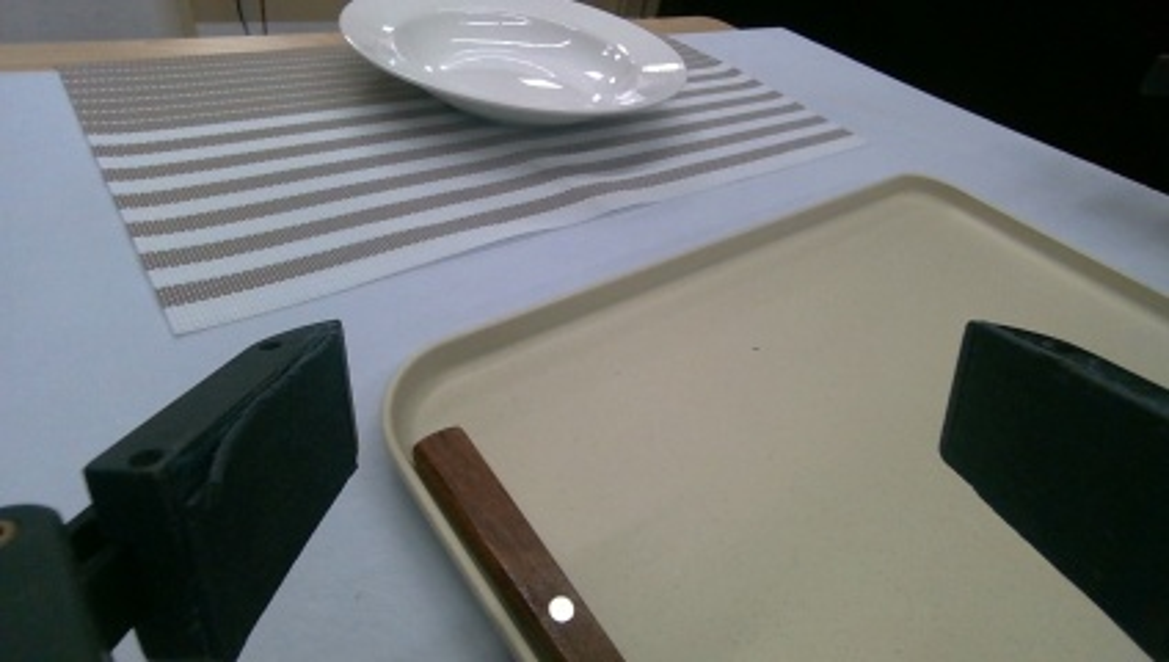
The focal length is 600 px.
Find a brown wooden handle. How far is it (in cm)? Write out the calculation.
Location: (530, 580)
Opposite edges: (485, 574), (537, 538)
Span in the image = sqrt((537 - 485)^2 + (574 - 538)^2) = 63 px
Physical span ≈ 1.5 cm
Distance from the camera = focal length * physical span / span in the image = 600 * 1.5 / 63 = 14.3 cm
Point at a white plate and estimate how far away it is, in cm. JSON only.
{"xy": [525, 62], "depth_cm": 42.0}
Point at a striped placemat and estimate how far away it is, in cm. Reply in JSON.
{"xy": [301, 180], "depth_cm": 27.7}
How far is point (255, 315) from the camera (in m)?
0.211
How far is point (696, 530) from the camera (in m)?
0.177
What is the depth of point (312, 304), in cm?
22.0
